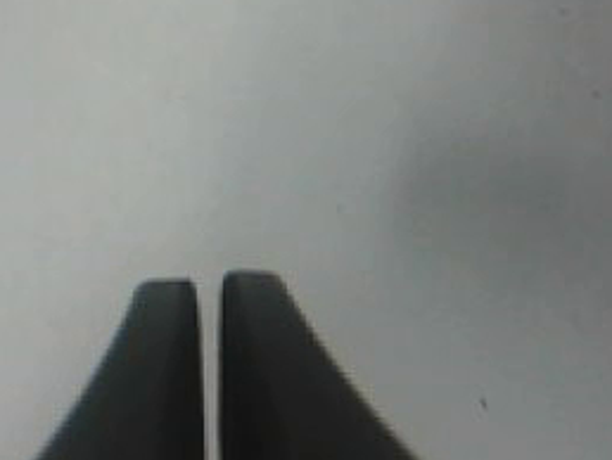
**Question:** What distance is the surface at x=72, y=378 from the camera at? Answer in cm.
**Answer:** It's roughly 21.8 centimeters from the lens.

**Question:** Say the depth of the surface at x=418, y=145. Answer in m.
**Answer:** That's 0.198 meters.

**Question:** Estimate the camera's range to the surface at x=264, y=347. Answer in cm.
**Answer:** The depth is 10.4 centimeters.

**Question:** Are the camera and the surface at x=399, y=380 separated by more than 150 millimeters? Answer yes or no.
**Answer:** yes

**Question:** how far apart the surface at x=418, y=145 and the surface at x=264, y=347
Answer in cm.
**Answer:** 10.0 centimeters

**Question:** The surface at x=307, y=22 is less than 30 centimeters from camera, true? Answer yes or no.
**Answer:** yes

